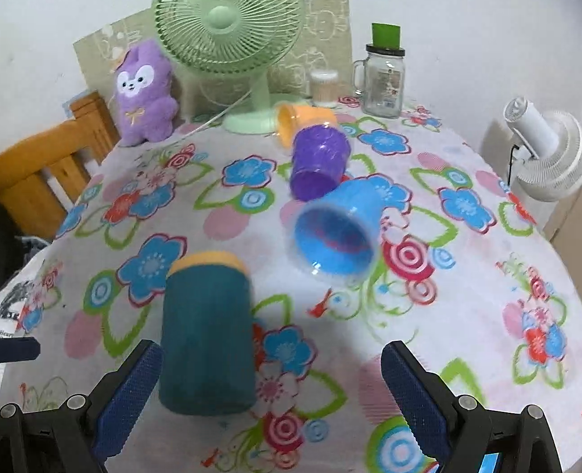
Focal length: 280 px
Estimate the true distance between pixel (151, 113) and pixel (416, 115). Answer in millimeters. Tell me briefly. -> Pixel (416, 115) lies at a distance from pixel (151, 113) of about 530 millimeters.
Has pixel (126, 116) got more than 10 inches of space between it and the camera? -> Yes
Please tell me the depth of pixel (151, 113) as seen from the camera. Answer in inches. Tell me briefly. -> Pixel (151, 113) sits 17.8 inches from the camera.
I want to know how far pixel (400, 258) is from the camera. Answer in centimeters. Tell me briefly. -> In this image, the depth of pixel (400, 258) is roughly 25.0 centimeters.
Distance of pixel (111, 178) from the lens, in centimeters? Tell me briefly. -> Along the camera's viewing axis, pixel (111, 178) is 41.8 centimeters out.
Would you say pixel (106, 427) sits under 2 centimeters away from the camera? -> No
